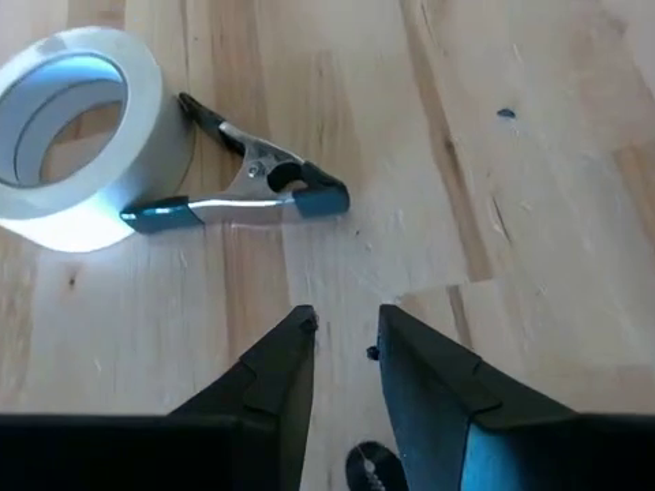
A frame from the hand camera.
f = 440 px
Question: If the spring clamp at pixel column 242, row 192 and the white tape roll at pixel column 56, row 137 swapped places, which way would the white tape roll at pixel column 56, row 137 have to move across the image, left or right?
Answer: right

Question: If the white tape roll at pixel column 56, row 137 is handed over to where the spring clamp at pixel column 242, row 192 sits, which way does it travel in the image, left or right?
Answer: right

